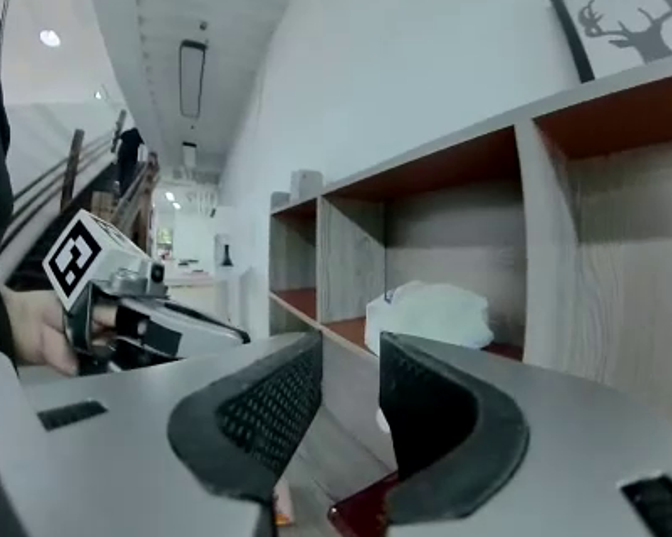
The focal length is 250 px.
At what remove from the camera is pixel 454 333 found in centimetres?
25.1

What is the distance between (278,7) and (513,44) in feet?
6.660

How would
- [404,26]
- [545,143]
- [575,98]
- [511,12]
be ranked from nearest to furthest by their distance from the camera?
[575,98] → [545,143] → [511,12] → [404,26]

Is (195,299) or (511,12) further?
(195,299)

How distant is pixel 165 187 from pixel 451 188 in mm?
5276

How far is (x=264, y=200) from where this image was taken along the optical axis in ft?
4.085

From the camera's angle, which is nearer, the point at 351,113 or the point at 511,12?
the point at 511,12

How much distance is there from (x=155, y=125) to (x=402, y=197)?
4.123 metres

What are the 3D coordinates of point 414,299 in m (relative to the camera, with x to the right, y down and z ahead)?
(0.082, 0.035, 0.267)

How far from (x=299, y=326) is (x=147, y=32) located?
264.1cm

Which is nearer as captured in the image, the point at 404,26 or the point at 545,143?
the point at 545,143

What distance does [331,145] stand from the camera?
615mm

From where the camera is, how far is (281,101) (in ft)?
3.479

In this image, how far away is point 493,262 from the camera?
28.0 cm

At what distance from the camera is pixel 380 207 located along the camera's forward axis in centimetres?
44.6

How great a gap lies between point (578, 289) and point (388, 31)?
577mm

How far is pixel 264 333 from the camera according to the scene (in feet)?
4.134

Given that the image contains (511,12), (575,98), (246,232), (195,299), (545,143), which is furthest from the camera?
(246,232)

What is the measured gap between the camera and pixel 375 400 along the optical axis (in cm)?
51.0

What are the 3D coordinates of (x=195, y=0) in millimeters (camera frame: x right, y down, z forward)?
(-1100, -1869, 1085)

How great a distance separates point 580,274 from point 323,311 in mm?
339

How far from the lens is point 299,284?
0.710 metres

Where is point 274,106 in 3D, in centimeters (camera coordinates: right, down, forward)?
(-34.9, -86.0, 117.5)
